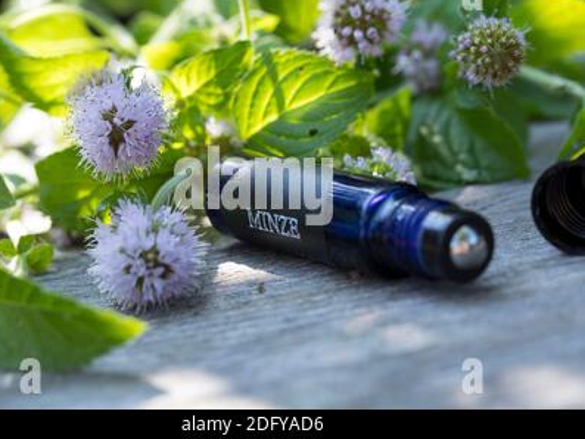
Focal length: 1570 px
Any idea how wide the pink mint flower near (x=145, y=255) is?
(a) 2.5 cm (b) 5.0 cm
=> a
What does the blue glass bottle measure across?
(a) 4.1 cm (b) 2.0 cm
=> b
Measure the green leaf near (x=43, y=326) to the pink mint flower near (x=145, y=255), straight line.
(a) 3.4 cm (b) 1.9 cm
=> a
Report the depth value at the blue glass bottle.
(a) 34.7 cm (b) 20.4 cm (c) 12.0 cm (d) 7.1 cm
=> a
